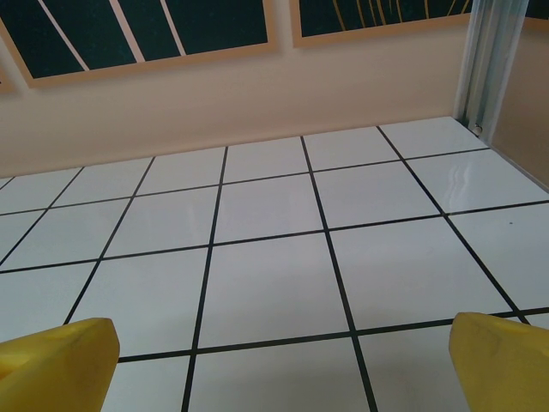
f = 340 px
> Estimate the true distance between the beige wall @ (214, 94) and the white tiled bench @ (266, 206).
21.2 centimetres
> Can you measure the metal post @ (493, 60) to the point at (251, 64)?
30.3 centimetres
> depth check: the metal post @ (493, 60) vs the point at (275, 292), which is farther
The metal post @ (493, 60)
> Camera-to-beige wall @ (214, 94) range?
45.8 centimetres
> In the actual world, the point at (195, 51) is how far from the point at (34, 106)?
23.5 centimetres
